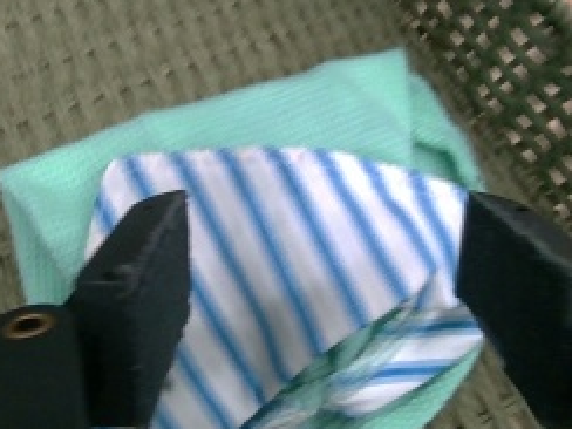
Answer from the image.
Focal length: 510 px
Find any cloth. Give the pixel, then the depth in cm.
(289, 268), 16.1 centimeters
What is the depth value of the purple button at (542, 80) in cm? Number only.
Purple button not visible
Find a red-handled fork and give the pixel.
Not in view
